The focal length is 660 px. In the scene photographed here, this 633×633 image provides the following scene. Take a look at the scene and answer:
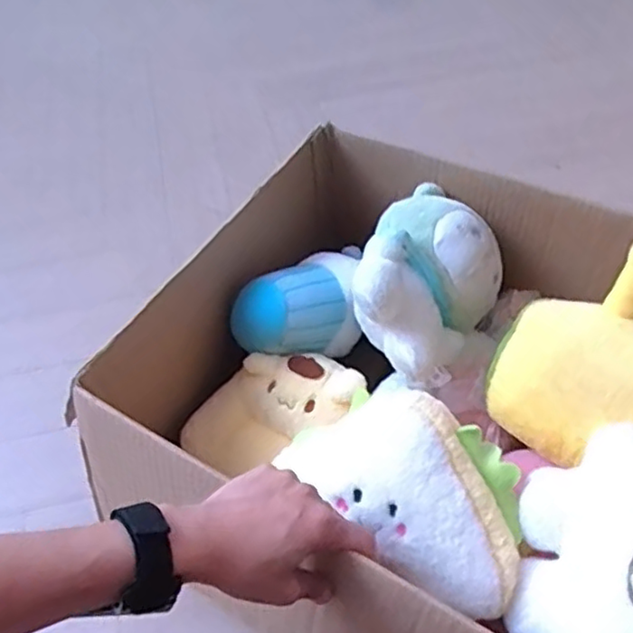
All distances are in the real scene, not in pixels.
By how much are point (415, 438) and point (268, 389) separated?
207 mm

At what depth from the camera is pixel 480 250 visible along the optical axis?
2.134ft

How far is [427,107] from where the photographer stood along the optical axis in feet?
3.896

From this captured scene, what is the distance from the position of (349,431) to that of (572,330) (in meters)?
0.212

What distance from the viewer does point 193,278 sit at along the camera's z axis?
2.105ft

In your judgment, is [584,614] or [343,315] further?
[343,315]

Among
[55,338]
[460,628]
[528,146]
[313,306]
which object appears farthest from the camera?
[528,146]

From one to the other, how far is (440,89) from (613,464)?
89.5 cm

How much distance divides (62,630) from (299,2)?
1.490 metres

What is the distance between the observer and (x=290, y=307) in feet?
2.179

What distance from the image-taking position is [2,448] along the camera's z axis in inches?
31.76

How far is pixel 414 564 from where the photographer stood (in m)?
0.495

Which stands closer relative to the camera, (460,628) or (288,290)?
(460,628)

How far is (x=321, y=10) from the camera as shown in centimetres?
163.3

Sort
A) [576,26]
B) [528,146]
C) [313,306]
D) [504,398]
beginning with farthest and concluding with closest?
1. [576,26]
2. [528,146]
3. [313,306]
4. [504,398]

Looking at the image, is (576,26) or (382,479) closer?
(382,479)

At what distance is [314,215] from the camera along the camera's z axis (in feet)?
2.486

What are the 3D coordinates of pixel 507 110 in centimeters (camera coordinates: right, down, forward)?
(34.4, -37.0, 118.0)

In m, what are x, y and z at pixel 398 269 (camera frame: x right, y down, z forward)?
(0.078, -0.045, 0.624)

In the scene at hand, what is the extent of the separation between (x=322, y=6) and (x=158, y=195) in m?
0.809

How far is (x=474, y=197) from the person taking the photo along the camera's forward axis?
0.717m

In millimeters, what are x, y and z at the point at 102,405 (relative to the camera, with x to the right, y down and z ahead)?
(-177, 74, 542)

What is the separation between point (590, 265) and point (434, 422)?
28.4cm
